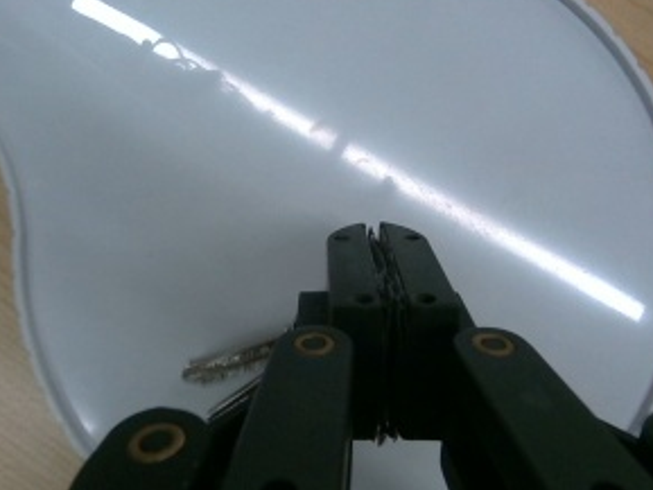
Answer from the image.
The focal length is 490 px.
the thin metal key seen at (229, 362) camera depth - 12.5 cm
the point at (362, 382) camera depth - 8.1 cm
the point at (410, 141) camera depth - 12.4 cm
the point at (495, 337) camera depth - 7.4 cm
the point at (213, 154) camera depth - 12.5 cm
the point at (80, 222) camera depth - 12.4 cm
